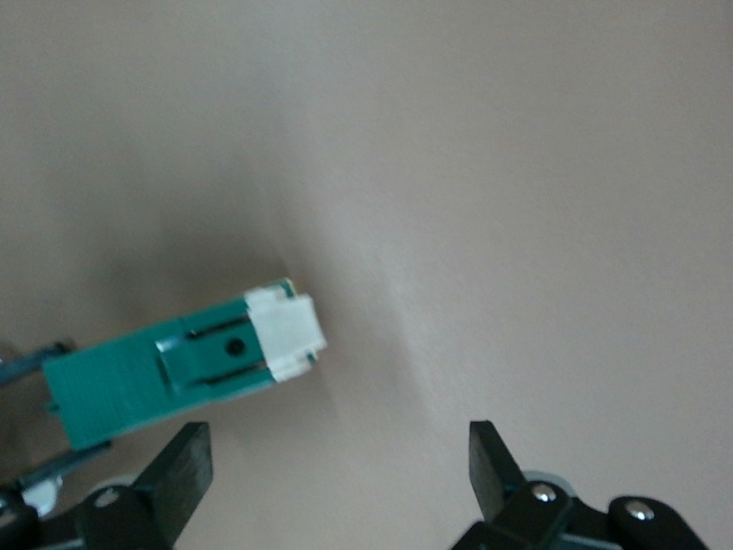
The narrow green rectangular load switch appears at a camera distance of 19.7 centimeters.
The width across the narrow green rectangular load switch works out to 4.3 centimeters.
